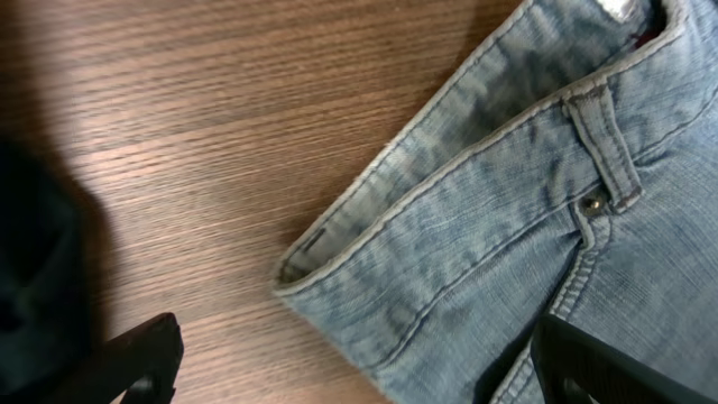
Does pointing the jaws straight at the waistband seen at (457, 184) require an upward or a downward shift in the gripper camera image? -> up
To center the gripper on the denim seen at (530, 209), go left or right? -> right
Would the waistband seen at (457, 184) remain out ahead of the end effector after it moves 10 cm forward? Write 1 for yes and 0 for no. -> 0
Is the waistband seen at (457, 184) sitting left or right of the fingertips? -> right
How far ahead, along the approach direction, is the denim seen at (530, 209) from the gripper fingers (centimeters)? Roughly is fine. -> about 6 cm
